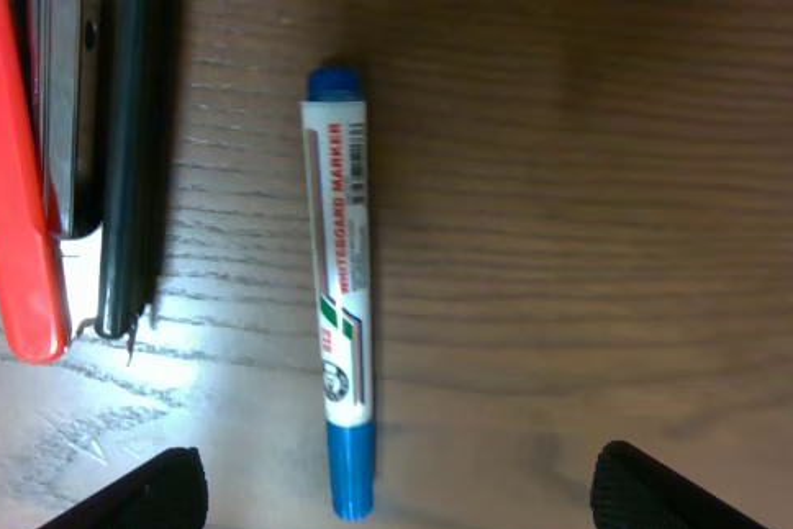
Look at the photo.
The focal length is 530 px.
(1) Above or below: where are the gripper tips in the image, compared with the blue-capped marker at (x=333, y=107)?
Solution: Below
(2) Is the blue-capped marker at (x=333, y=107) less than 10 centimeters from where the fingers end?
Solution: Yes
